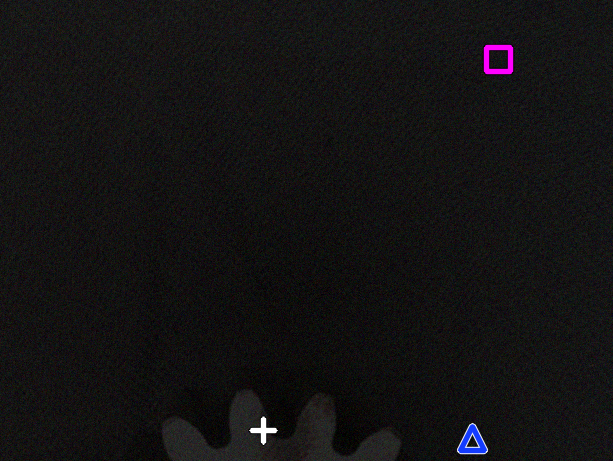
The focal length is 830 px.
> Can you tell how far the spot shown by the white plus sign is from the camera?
About 3.5 inches
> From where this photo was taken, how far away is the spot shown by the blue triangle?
About 4.6 inches
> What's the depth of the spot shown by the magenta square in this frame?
About 4.7 inches
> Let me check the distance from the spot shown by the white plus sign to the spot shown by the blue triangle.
About 1.6 inches
